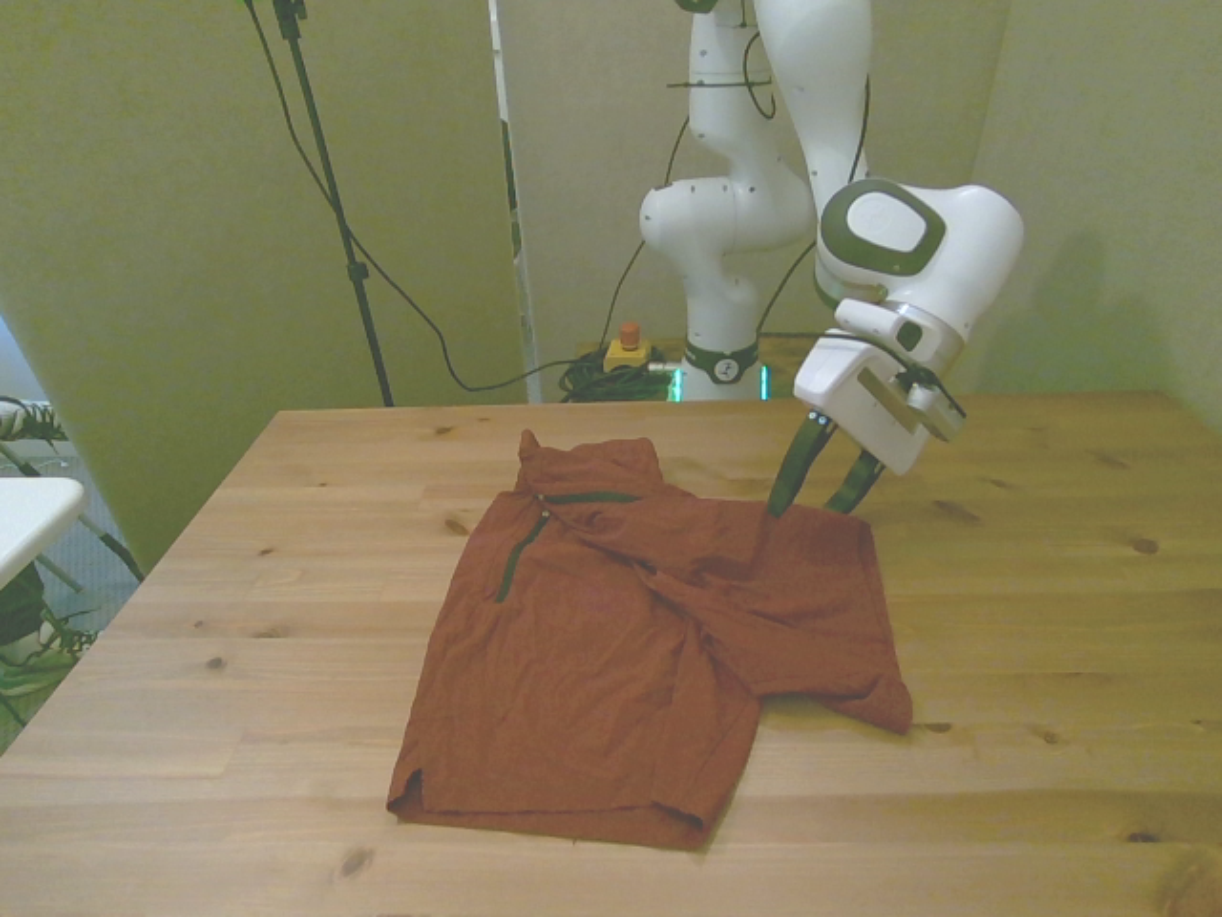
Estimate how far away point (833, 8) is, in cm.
69.2
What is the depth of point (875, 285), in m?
0.706
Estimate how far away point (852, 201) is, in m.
0.672
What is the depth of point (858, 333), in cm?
63.6
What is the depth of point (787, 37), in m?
0.715
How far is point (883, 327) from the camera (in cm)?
62.4
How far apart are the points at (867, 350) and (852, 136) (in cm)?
30.3
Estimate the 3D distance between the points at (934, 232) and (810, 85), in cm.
21.5
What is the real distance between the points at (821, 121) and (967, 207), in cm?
20.1
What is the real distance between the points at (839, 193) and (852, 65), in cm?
15.1
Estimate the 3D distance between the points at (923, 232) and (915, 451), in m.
0.218
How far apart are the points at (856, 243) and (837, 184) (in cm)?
16.6
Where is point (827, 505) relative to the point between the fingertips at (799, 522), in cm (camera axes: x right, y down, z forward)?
3.6, -1.5, 3.0
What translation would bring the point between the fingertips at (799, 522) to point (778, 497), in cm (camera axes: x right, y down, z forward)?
-2.8, -2.6, -3.3
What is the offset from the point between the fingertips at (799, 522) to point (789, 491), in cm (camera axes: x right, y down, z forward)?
-1.9, -3.1, -4.1
